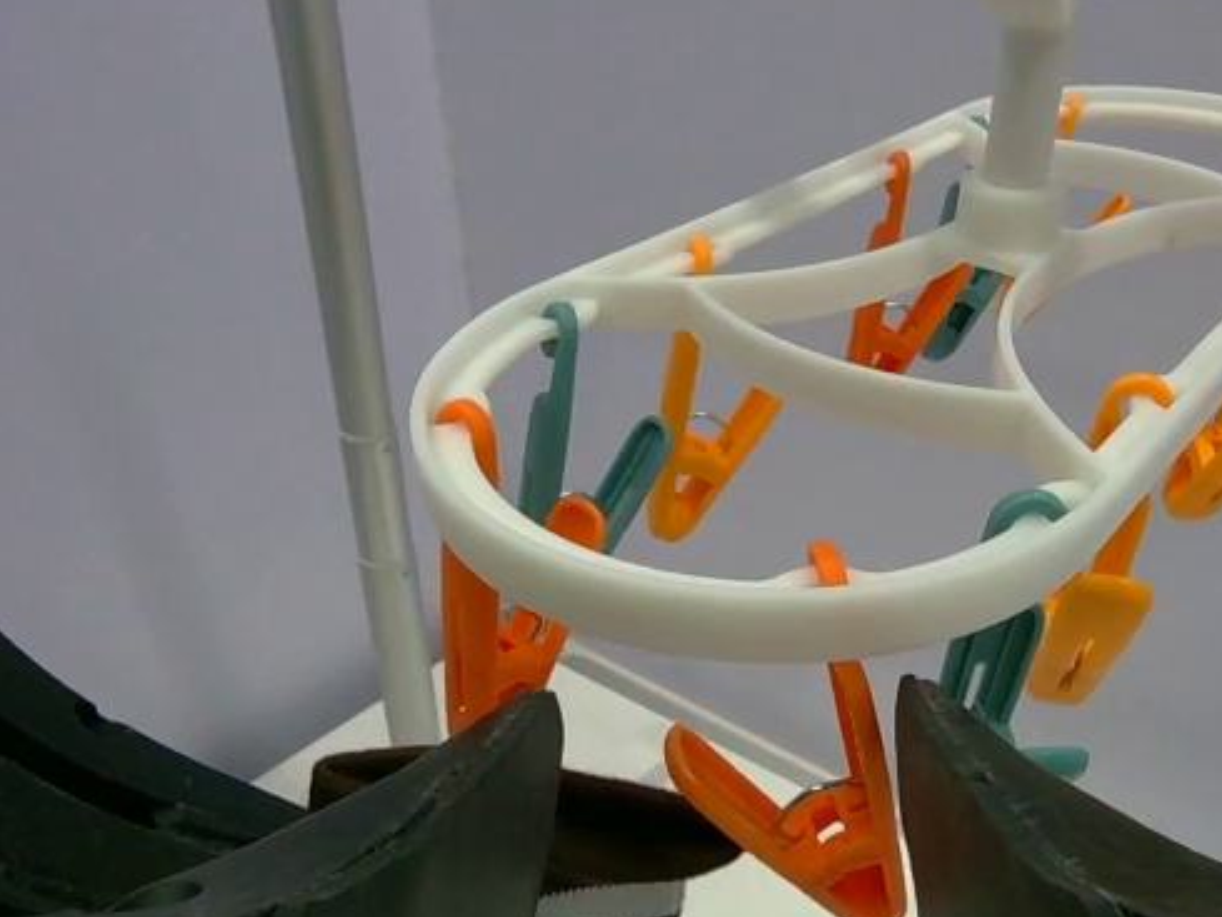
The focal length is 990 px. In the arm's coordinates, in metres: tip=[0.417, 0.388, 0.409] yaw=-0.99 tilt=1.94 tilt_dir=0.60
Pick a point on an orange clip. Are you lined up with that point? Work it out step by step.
Orange clip: pixel (830, 840)
Going straight down, the gripper lands at: (724, 706)
Offset right in the image ≈ 0.018 m
Offset up in the image ≈ -0.004 m
Image right, in the arm's axes = (cos(yaw), sin(yaw)) = (cos(-0.99), sin(-0.99)) = (0.549, -0.836)
Image up, in the arm's axes = (-sin(yaw), cos(yaw)) = (0.836, 0.549)
Move = offset right × image right + offset up × image up = 0.018 × (0.549, -0.836) + (-0.004) × (0.836, 0.549) = (0.007, -0.017) m
New position = tip + move = (0.417, 0.388) + (0.007, -0.017) = (0.424, 0.371) m
Length of the move = √(0.007² + (-0.017)²) = 0.018 m
Lined up (within 0.02 m)? 0.018 < 0.02, so yes
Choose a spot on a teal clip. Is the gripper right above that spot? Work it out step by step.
Teal clip: pixel (551, 408)
Going straight down, the gripper lands at: (724, 706)
Offset right in the image ≈ -0.039 m
Offset up in the image ≈ 0.072 m
Image right, in the arm's axes = (cos(yaw), sin(yaw)) = (cos(-0.99), sin(-0.99)) = (0.549, -0.836)
Image up, in the arm's axes = (-sin(yaw), cos(yaw)) = (0.836, 0.549)
Move = offset right × image right + offset up × image up = -0.039 × (0.549, -0.836) + 0.072 × (0.836, 0.549) = (0.039, 0.072) m
New position = tip + move = (0.417, 0.388) + (0.039, 0.072) = (0.456, 0.460) m
Length of the move = √(0.039² + 0.072²) = 0.082 m
Lined up (within 0.02 m)? 0.082 ≥ 0.02, so no
